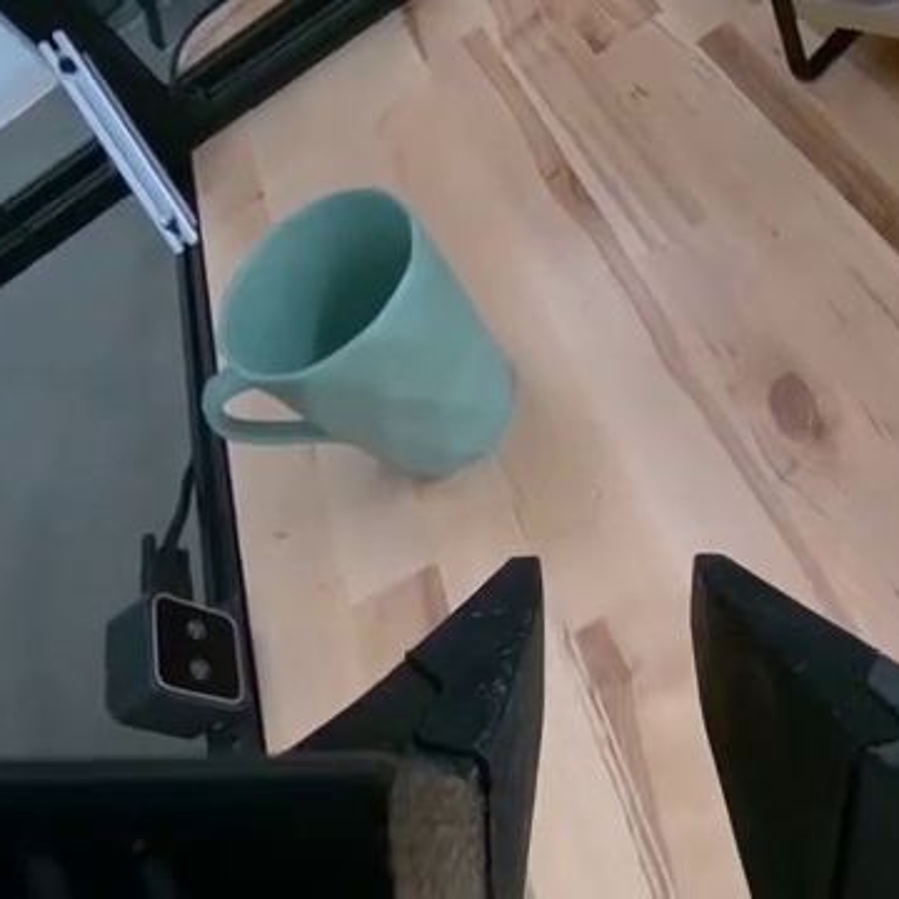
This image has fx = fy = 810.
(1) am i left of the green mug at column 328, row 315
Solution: no
